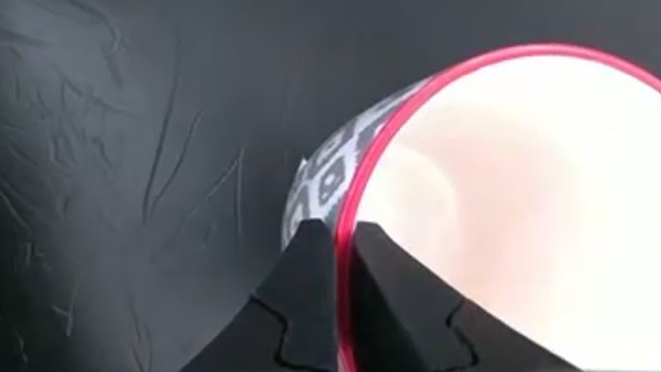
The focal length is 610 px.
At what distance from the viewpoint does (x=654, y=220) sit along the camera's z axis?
0.417ft

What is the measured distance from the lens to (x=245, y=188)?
0.216 meters

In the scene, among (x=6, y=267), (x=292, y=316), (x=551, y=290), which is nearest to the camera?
(x=292, y=316)

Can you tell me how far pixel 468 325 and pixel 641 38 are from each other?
0.639 feet

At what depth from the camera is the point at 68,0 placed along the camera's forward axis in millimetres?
212

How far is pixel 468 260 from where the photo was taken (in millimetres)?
162

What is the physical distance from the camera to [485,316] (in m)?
0.073

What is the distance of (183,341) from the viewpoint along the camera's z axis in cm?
21.4

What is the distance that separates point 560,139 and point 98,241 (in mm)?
156

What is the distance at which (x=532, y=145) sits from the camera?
13.9 centimetres

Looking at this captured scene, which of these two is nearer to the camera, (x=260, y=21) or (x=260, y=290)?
(x=260, y=290)

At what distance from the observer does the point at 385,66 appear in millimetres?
219

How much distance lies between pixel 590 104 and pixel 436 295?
0.067 m

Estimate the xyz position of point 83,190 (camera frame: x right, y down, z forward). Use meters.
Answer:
(-0.089, 0.002, 0.212)

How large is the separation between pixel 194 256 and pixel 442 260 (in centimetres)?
9.2

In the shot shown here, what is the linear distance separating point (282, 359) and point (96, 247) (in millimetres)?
170

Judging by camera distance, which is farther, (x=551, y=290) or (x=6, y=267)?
(x=6, y=267)

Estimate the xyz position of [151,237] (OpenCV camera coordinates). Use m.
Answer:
(-0.064, 0.018, 0.213)

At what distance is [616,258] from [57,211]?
0.577 feet

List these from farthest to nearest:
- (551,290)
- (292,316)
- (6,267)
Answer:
(6,267) > (551,290) > (292,316)

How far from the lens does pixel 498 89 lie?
0.129 metres

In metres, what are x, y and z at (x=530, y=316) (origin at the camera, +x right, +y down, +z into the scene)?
(0.047, 0.030, 0.148)
